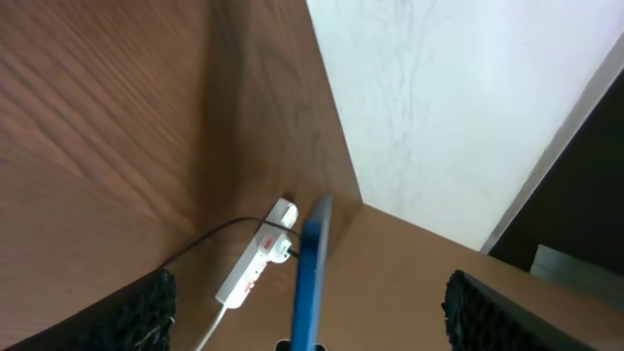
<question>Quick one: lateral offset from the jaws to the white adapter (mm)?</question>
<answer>74mm left</answer>
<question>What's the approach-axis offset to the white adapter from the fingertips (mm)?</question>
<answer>around 347mm</answer>
